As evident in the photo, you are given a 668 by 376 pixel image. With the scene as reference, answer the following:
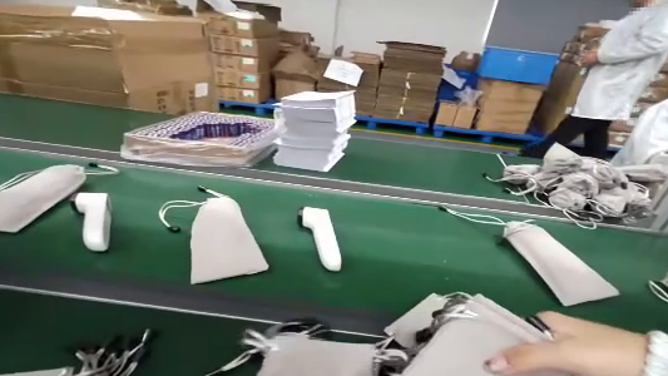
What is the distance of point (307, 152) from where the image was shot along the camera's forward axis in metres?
0.748

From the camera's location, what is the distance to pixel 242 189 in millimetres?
704

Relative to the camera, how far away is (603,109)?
7.041 feet

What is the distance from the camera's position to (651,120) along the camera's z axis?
2.991 ft

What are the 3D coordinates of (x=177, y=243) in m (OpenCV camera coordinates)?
(-0.196, 0.092, 0.533)

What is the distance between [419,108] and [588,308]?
3090 millimetres

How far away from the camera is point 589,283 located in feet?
1.463

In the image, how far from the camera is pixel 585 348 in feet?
0.733

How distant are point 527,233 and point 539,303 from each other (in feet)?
0.434

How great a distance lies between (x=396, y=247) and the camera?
0.529 meters

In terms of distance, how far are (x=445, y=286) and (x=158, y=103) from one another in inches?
45.09

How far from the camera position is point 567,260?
47.7cm

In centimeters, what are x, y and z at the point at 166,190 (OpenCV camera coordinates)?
(-26.9, 0.3, 68.4)

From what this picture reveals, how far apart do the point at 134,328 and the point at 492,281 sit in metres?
0.387

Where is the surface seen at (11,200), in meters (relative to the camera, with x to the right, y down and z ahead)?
(-0.419, 0.020, 0.576)

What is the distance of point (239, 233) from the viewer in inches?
20.72
